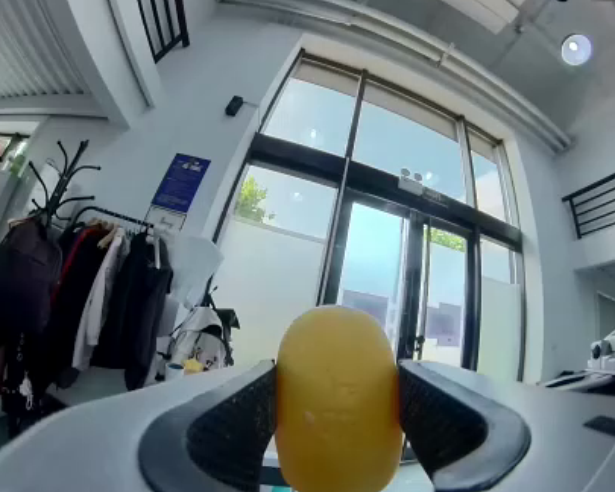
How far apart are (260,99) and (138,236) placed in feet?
5.211

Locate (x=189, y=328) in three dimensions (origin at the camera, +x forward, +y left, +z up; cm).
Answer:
(111.1, 62.5, -42.6)

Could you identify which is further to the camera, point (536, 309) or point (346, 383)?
point (536, 309)

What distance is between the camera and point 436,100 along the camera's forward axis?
9.416 ft

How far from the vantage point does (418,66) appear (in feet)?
8.499

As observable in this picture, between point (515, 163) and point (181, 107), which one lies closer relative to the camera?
point (181, 107)

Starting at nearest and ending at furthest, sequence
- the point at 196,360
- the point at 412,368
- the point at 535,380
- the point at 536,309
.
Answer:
the point at 412,368, the point at 196,360, the point at 535,380, the point at 536,309

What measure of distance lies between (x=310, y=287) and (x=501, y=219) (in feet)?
9.427

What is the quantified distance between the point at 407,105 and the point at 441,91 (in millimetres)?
602

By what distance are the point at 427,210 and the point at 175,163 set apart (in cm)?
236.9

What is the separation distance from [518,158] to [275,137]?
3.638 m

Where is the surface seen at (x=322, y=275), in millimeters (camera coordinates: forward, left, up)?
(1829, -120, -239)

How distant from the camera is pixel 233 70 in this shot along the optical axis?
2.009 meters

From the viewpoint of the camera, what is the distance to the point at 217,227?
1.804m

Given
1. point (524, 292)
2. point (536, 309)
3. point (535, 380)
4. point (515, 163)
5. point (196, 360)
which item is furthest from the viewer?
point (515, 163)

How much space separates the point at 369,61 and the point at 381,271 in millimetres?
2921

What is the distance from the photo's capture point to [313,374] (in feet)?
0.329

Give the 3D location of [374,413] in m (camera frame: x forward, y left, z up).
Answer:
(0.090, -0.029, -0.079)

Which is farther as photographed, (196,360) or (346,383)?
(196,360)

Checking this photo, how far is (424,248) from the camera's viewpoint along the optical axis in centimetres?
209.7

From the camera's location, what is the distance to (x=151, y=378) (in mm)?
983

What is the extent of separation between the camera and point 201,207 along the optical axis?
156.5 centimetres

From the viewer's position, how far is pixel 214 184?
1.630 m
